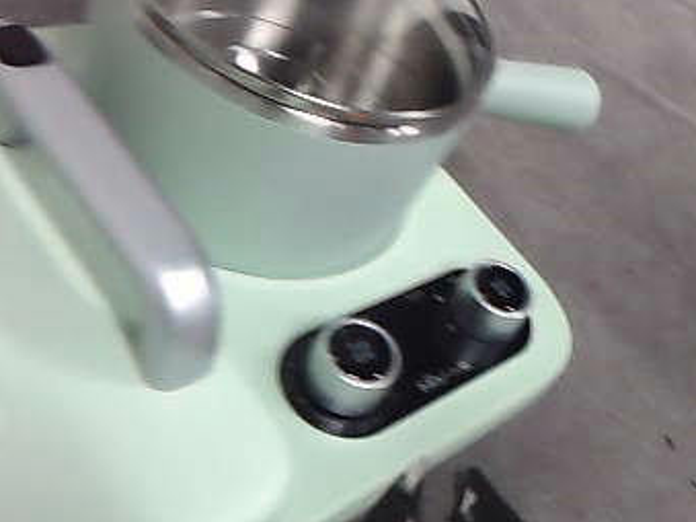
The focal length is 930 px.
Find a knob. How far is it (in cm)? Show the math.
Location: (354, 358)
Opposite edges: (354, 319), (354, 416)
Apparent size = 416 - 319 = 97 px
Real size: about 3.7 cm
Distance = focal length * real size / apparent size = 930 * 3.7 / 97 = 35.5 cm
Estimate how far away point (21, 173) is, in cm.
31.7
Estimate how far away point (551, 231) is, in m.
0.578
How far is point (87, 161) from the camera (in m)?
0.286
